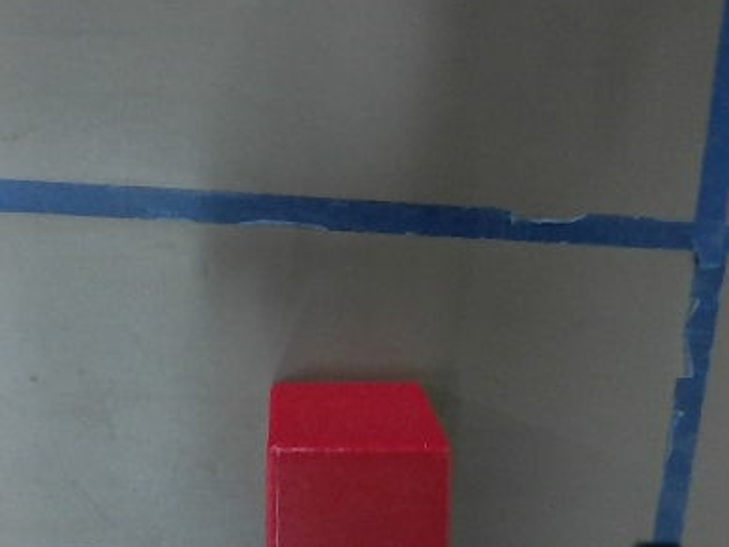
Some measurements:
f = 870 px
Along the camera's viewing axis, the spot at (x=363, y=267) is 23 centimeters out.
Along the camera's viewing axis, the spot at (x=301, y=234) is 23 centimeters out.
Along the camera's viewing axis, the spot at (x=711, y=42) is 23 centimeters out.
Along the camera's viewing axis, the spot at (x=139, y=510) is 24 centimeters out.
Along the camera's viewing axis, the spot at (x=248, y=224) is 23 centimeters out.
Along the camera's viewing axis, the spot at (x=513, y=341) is 24 centimeters out.
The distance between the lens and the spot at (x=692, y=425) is 25 centimeters.
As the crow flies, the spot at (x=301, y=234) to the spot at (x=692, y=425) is 12 centimeters.
